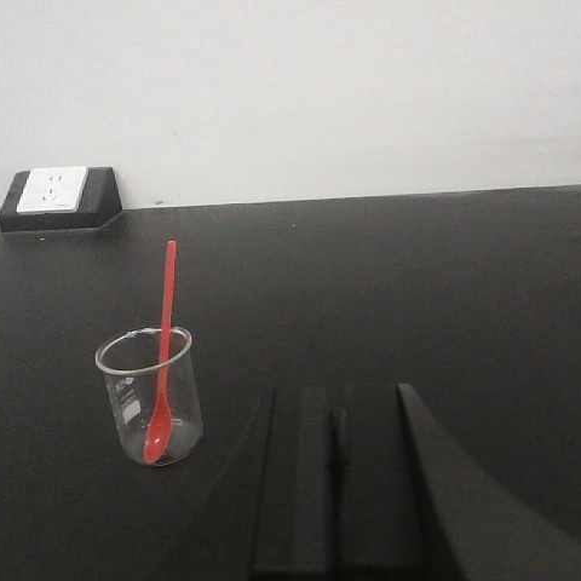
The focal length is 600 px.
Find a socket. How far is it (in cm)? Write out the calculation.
Location: (59, 199)
Edges: (22, 191), (83, 189)
Apparent size = sqrt((83 - 22)^2 + (191 - 189)^2) = 61 px
Physical size: about 8.6 cm
Depth = focal length * physical size / apparent size = 600 * 8.6 / 61 = 84.6 cm
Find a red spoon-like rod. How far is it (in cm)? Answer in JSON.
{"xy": [165, 345], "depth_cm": 39.0}
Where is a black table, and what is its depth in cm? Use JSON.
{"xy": [492, 315], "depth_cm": 53.4}
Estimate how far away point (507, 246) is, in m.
0.69
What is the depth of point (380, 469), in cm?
9.3
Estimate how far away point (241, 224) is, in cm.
82.1
